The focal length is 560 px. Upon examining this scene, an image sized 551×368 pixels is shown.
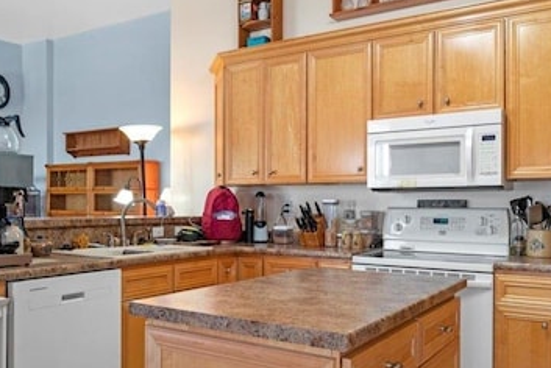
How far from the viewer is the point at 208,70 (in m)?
4.51

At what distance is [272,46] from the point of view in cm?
391

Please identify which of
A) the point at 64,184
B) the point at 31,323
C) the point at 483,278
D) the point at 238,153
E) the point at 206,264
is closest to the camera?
the point at 31,323

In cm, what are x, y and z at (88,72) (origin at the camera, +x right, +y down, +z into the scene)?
(-242, -143, 726)

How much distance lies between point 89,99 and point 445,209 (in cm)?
526

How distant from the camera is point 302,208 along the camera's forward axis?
12.8ft

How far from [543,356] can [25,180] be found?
2482 millimetres

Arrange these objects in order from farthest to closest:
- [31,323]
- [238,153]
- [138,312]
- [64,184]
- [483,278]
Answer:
1. [64,184]
2. [238,153]
3. [483,278]
4. [31,323]
5. [138,312]

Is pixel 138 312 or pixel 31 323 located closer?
pixel 138 312

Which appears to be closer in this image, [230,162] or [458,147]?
[458,147]

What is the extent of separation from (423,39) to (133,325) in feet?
7.48

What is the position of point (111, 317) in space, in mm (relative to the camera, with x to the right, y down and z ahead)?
(-786, 639, 2619)

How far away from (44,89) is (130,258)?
221 inches

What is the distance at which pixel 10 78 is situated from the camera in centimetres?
768

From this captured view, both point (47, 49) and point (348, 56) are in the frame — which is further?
point (47, 49)

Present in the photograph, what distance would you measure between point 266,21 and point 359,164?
1.35m

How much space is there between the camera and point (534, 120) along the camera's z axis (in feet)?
10.0

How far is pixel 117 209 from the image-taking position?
270 inches

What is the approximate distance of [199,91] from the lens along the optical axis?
15.0 feet

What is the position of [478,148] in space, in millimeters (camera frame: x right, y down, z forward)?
(1077, -181, 3106)

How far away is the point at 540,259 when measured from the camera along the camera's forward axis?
9.61 ft

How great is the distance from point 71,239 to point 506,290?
238 cm

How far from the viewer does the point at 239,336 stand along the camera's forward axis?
4.36 feet
